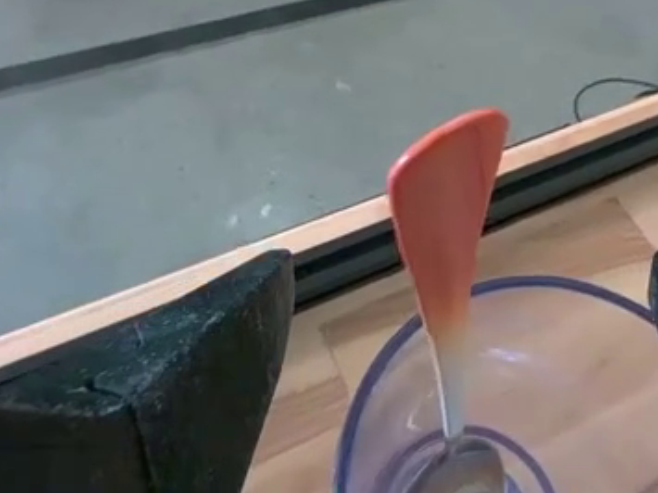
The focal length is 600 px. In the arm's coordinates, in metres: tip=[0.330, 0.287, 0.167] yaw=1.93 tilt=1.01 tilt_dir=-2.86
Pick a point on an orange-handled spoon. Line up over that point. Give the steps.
Orange-handled spoon: at (443, 232)
Spot straight below the gripper: (473, 280)
Offset right in the picture ≈ -0.006 m
Offset up in the picture ≈ 0.003 m
Picture right, in the arm's axes = (cos(yaw), sin(yaw)) = (cos(1.93), sin(1.93)) = (-0.352, 0.936)
Picture up, in the arm's axes = (-sin(yaw), cos(yaw)) = (-0.936, -0.352)
Move = offset right * picture right + offset up * picture up = -0.006 * (-0.352, 0.936) + 0.003 * (-0.936, -0.352) = (-0.001, -0.007) m
Goal = tip + move = (0.330, 0.287) + (-0.001, -0.007) = (0.329, 0.280) m
Length of the move = sqrt((-0.001)^2 + (-0.007)^2) = 0.007 m
Already lined up (within 0.02 m)? 0.007 < 0.02, so yes
